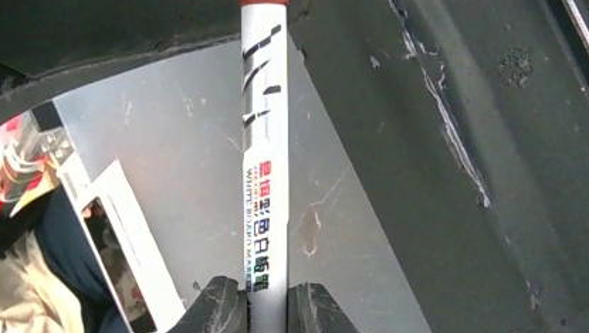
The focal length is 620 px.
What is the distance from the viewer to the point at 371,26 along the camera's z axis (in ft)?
1.00

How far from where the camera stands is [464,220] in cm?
29.4

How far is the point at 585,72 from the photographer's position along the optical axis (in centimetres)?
23.6

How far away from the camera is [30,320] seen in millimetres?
902

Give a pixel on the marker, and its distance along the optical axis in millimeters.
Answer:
[261, 177], 137 millimeters

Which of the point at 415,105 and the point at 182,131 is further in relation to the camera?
the point at 182,131

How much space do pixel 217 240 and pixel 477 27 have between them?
0.28 metres

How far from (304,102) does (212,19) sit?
0.20 meters

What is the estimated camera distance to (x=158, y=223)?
54.8 cm

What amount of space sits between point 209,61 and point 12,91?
283 millimetres

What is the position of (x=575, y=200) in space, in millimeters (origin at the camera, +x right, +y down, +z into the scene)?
(114, 14, 251)

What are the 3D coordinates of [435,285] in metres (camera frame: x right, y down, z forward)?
(0.073, 0.062, 0.320)

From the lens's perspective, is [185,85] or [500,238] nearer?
[500,238]

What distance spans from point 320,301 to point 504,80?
177 millimetres

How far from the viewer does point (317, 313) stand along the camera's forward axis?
10.8 centimetres

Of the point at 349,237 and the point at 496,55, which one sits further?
the point at 349,237

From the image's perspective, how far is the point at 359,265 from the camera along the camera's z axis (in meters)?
0.36

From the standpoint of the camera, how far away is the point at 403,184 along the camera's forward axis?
0.32 metres
